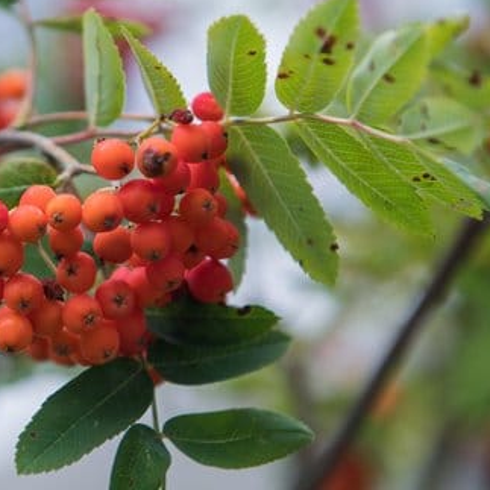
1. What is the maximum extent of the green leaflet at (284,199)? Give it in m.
0.041 metres
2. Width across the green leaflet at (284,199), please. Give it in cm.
1.3 centimetres
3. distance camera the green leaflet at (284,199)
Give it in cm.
39.9 centimetres
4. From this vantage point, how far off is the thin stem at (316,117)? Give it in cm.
39.9 centimetres
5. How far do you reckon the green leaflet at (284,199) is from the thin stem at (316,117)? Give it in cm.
2.0 centimetres
